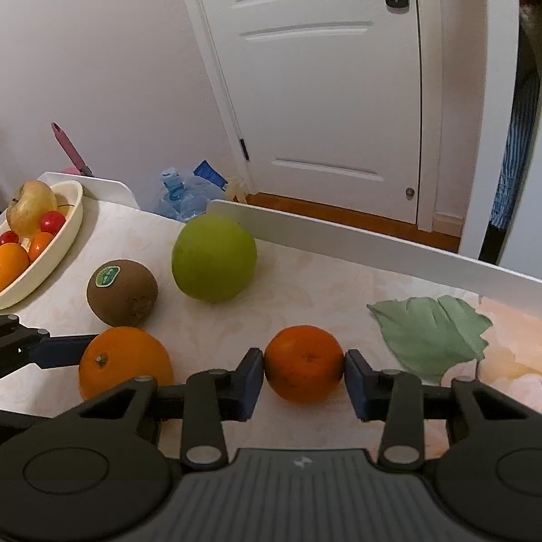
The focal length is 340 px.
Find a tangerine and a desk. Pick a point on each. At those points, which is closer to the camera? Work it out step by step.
Tangerine: at (304, 363), depth ≈ 13.3 cm
Desk: at (297, 289), depth ≈ 21.2 cm
Compare the depths: 13.3 < 21.2
Closer: tangerine
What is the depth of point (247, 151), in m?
1.417
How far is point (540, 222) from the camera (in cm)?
19.1
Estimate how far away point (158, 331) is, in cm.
21.1
